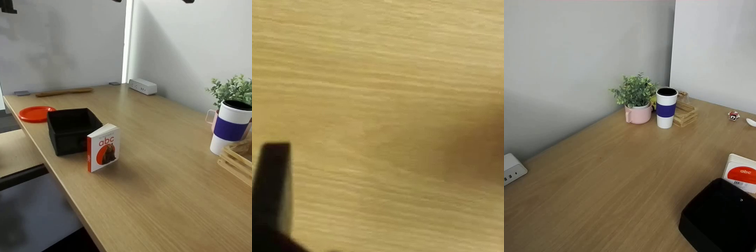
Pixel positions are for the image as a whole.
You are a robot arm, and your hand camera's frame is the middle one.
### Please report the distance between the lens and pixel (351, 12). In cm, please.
50 centimeters

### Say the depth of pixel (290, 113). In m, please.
0.52 meters

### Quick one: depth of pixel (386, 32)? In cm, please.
51 centimeters

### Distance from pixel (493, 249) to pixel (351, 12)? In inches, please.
10 inches

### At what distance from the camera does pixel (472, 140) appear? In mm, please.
534 millimeters

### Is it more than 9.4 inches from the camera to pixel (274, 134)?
yes

